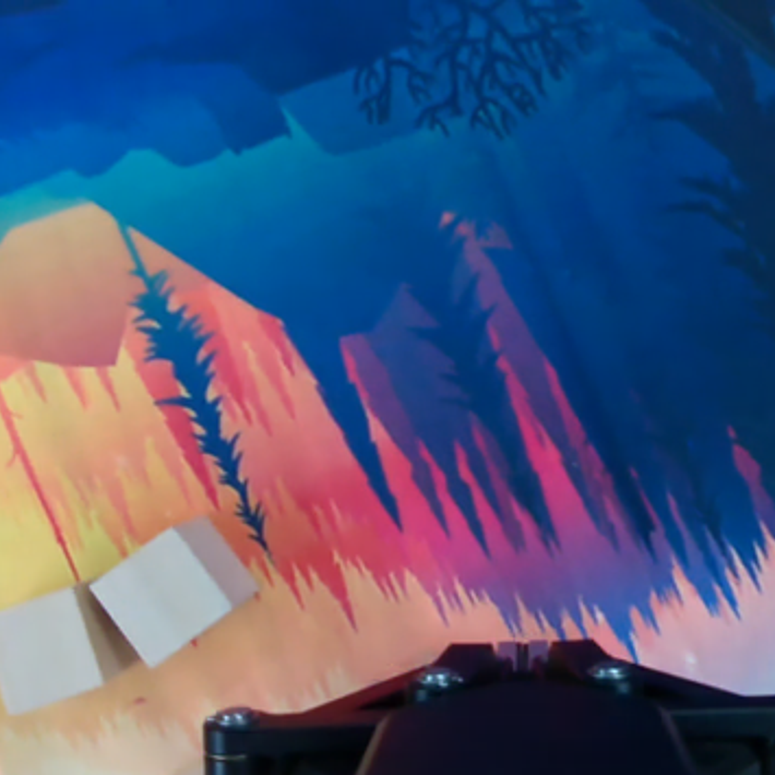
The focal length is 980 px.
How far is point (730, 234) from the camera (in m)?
0.316
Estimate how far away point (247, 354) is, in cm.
31.7
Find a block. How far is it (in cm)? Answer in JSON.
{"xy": [180, 586], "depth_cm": 28.8}
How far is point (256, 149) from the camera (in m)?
0.317
